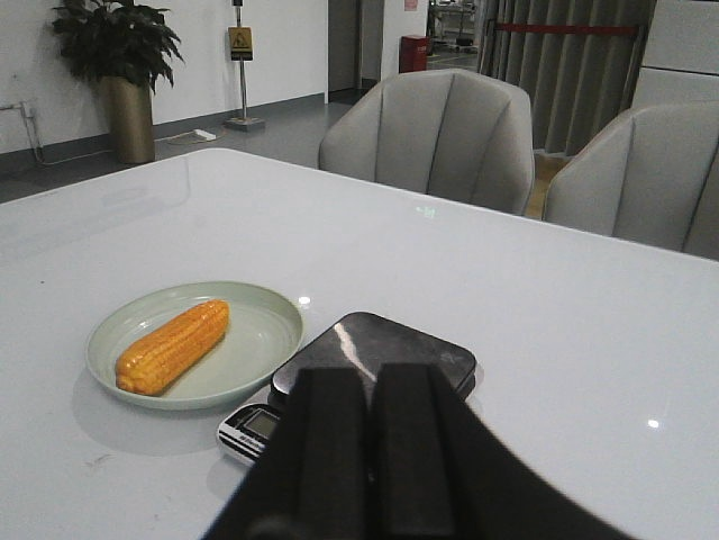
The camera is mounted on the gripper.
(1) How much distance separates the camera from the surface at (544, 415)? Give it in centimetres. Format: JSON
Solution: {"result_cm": 47.6}
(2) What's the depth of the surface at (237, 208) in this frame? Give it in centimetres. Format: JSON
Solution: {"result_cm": 88.8}
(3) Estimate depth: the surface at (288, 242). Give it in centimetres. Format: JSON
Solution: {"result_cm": 77.8}
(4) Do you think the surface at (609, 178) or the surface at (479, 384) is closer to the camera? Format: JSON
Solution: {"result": "surface at (479, 384)"}
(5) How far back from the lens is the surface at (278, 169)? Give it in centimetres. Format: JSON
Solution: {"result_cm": 108.4}
